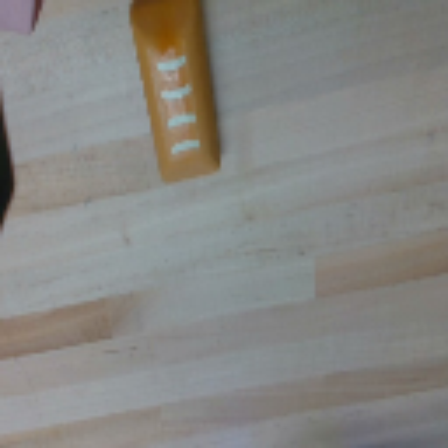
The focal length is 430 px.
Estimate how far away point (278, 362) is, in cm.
42.7
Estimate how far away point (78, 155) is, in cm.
34.7
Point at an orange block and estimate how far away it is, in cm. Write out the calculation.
Location: (169, 36)
Endpoints: (145, 92), (207, 83)
Size in the image = sqrt((207 - 145)^2 + (92 - 83)^2) = 63 px
Physical size: about 4.5 cm
Depth = focal length * physical size / size in the image = 430 * 4.5 / 63 = 30.7 cm
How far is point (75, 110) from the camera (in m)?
0.33
